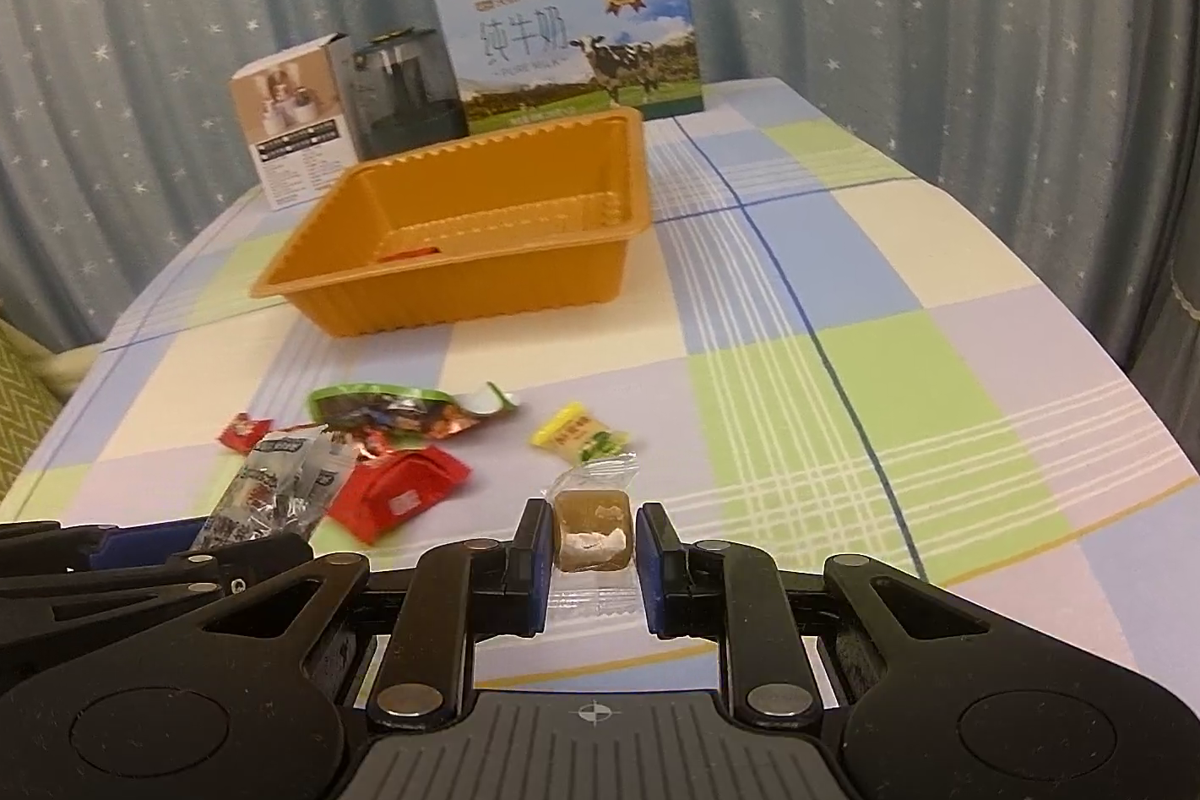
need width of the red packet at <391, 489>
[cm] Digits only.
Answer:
3
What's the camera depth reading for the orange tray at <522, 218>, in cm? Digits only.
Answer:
52
